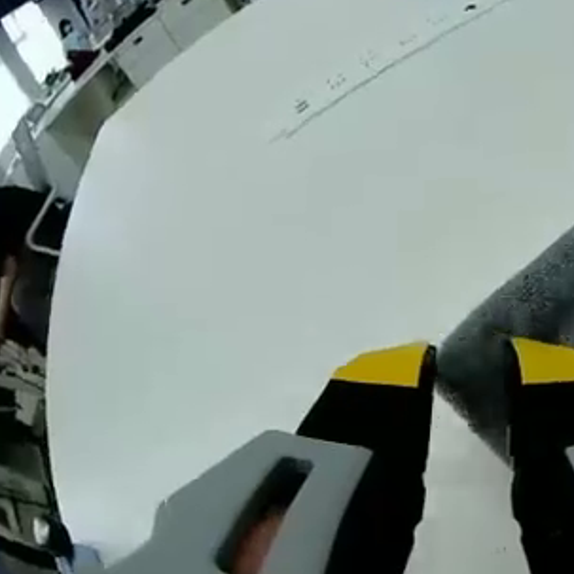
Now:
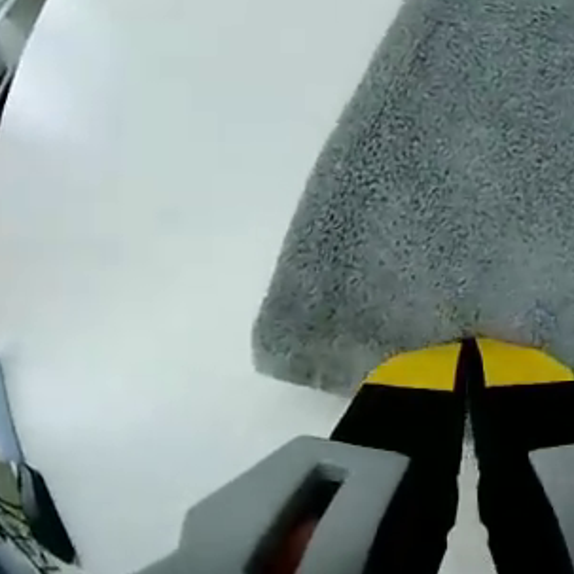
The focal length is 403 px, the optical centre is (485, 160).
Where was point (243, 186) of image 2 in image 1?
hidden
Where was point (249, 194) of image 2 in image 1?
hidden
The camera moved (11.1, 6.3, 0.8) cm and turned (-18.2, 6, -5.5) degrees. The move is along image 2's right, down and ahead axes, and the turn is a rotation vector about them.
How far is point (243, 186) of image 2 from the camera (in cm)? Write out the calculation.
Same point in image 1: hidden, so can't triangulate
Depth ≈ 15.9 cm
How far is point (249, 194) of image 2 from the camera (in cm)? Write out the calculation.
Same point in image 1: hidden, so can't triangulate
Depth ≈ 15.7 cm
